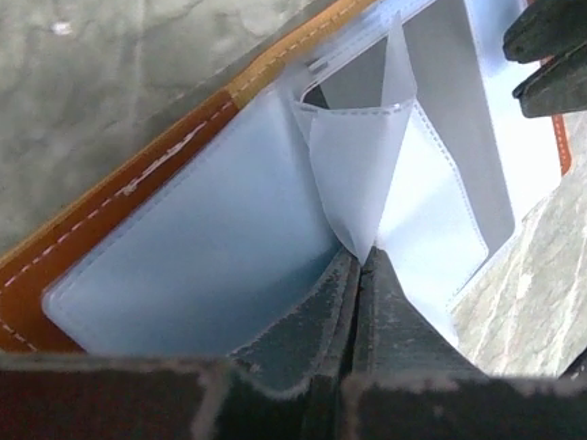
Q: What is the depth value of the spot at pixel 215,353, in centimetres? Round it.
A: I'd say 12 cm.
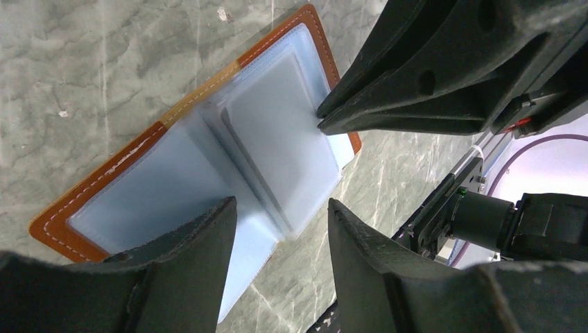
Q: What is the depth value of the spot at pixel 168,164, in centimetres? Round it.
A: I'd say 12 cm.
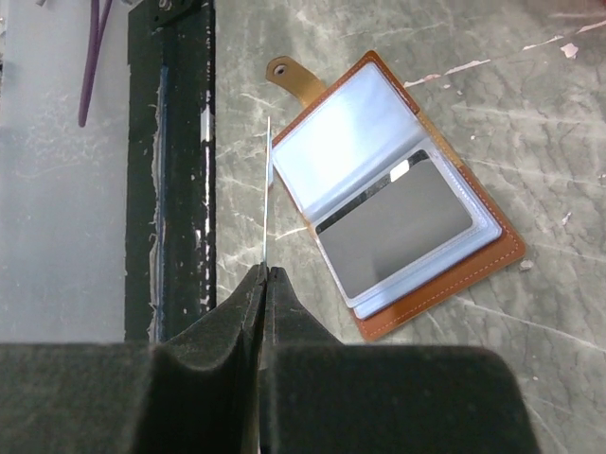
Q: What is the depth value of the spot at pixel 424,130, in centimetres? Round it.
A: I'd say 24 cm.
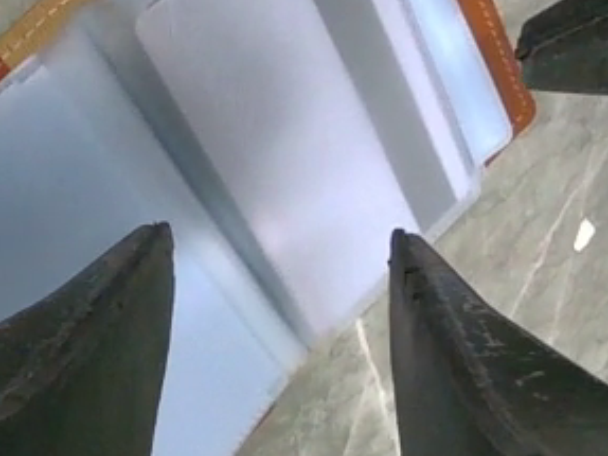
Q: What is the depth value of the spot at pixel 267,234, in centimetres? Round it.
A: I'd say 19 cm.
